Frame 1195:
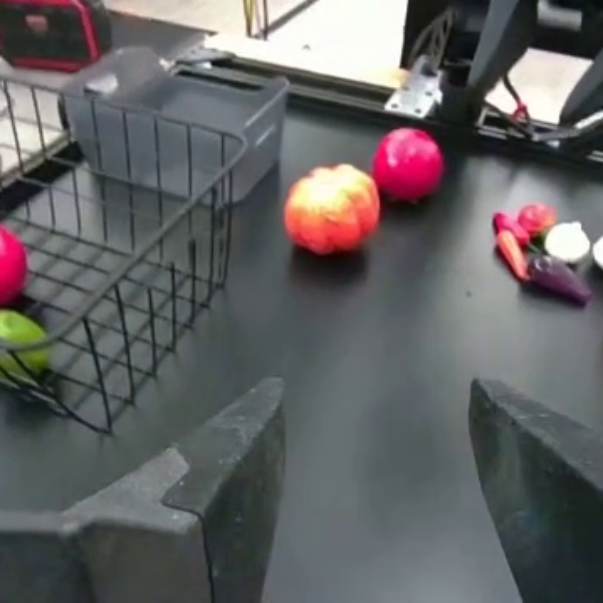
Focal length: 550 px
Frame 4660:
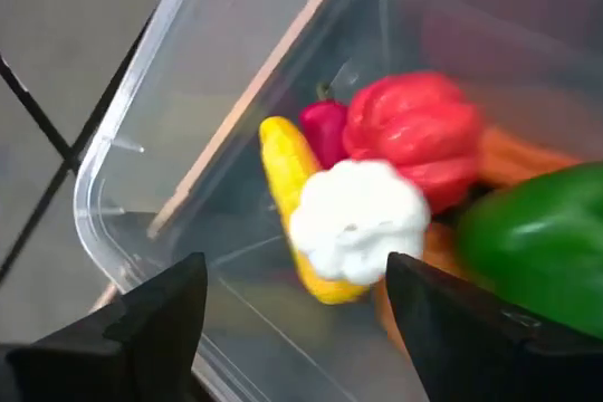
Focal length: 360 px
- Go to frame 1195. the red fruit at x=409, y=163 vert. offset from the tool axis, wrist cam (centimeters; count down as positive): -0.5
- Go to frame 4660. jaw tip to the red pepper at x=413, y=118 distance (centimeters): 12.6
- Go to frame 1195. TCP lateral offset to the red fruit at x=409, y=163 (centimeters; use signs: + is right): +6.4
